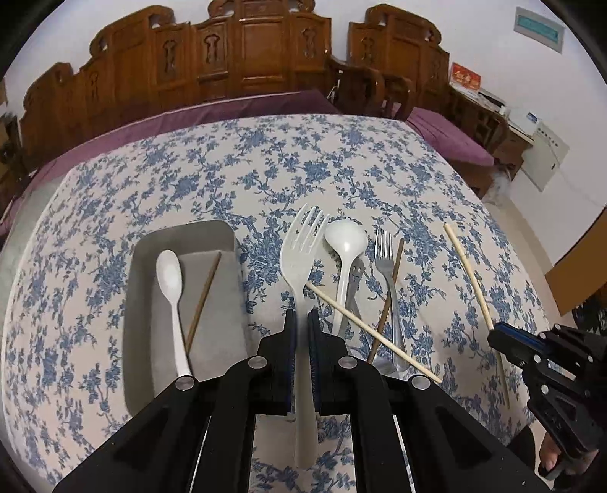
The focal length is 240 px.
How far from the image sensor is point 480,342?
0.228 m

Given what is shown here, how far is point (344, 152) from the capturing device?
454 mm

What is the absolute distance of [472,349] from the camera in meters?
0.222

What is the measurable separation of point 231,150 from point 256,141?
5.9cm

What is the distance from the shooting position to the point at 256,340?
225 millimetres

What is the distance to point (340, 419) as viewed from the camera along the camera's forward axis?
0.588 ft

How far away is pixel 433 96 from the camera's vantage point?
110.4cm

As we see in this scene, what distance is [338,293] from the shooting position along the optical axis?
258mm

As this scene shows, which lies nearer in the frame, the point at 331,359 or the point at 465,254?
the point at 331,359

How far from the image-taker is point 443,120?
1.025 meters

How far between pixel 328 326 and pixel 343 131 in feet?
1.533

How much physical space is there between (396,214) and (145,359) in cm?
39.2

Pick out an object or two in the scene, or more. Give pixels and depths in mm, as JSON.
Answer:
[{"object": "grey tray", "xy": [140, 304], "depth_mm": 205}, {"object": "white plastic fork", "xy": [300, 261], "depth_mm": 169}]

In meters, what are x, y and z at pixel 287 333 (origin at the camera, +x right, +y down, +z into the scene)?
(-0.007, 0.038, 0.099)

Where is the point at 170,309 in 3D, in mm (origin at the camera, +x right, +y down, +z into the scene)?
(-154, 71, 233)

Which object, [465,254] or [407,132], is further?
[407,132]

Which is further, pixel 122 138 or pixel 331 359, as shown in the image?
pixel 122 138

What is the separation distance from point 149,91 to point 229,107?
0.502 meters
